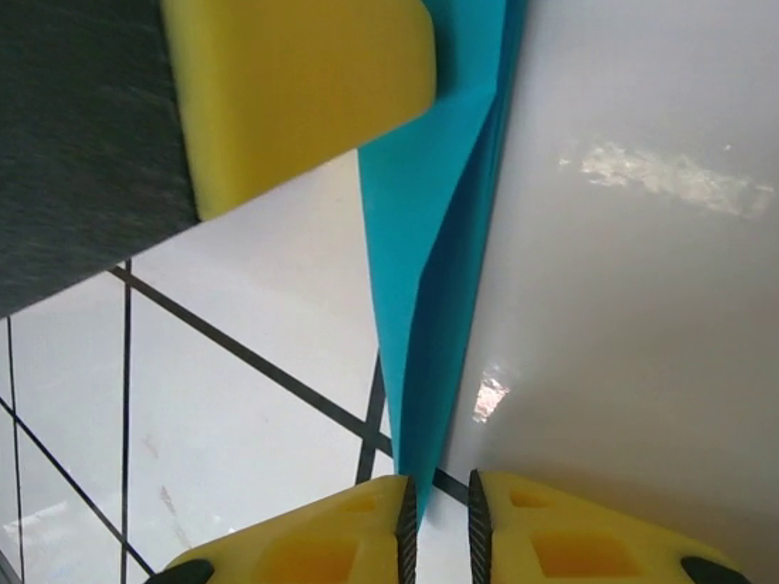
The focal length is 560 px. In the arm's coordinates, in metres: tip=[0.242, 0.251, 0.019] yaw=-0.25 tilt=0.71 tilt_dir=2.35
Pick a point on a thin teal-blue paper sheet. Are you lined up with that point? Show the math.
Thin teal-blue paper sheet: at (429, 172)
Spot straight below the gripper: (475, 480)
Error right in the image: about -0.005 m
Error up in the image: about 0.055 m
Image right, in the arm's axes = (cos(yaw), sin(yaw)) = (cos(-0.25), sin(-0.25)) = (0.969, -0.247)
Image up, in the arm's axes = (-sin(yaw), cos(yaw)) = (0.247, 0.969)
Move = error right * image right + error up * image up = -0.005 * (0.969, -0.247) + 0.055 * (0.247, 0.969) = (0.009, 0.055) m
Target = tip + move = (0.242, 0.251) + (0.009, 0.055) = (0.251, 0.306) m
Length of the move = sqrt(0.009^2 + 0.055^2) = 0.056 m
Lined up (within 0.02 m)? 0.056 >= 0.02, so no
